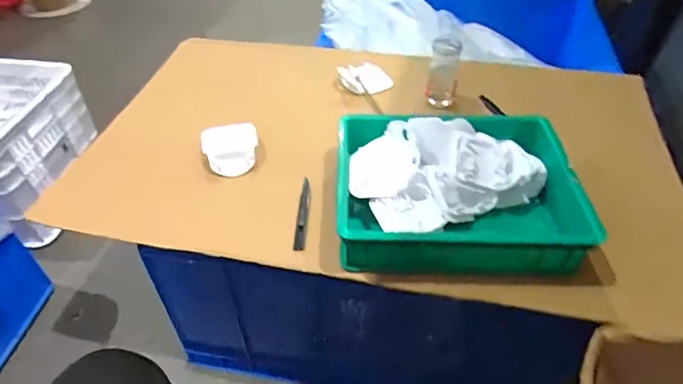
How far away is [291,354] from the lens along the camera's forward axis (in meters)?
0.86

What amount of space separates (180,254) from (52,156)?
700mm

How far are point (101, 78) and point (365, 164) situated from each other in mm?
1971

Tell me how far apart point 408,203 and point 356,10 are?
0.62 meters

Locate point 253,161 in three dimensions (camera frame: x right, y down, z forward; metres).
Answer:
(-0.149, -0.052, 0.769)

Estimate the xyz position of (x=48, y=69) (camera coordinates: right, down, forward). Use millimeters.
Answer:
(-748, -312, 1164)

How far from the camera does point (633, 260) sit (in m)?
0.70

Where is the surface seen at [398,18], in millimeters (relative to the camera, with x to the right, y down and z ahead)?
(142, -429, 1130)

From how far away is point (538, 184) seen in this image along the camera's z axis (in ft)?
2.25

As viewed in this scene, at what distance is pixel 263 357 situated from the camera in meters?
0.88

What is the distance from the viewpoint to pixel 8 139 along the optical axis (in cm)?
95.9

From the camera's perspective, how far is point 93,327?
999mm

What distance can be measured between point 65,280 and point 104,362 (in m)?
0.65

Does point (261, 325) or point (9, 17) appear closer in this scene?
point (261, 325)

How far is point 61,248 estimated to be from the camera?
1.16 m

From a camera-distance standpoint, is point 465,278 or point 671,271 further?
point 671,271

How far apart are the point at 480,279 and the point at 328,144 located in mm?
359

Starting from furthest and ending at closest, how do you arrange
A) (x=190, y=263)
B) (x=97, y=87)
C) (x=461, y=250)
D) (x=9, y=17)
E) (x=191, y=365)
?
(x=97, y=87)
(x=9, y=17)
(x=191, y=365)
(x=190, y=263)
(x=461, y=250)

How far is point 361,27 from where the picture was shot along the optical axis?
111.7 centimetres

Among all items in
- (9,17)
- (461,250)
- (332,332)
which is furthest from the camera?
(9,17)

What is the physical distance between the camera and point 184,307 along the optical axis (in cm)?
80.3

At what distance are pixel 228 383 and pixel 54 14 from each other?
1854mm

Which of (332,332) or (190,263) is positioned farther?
(332,332)
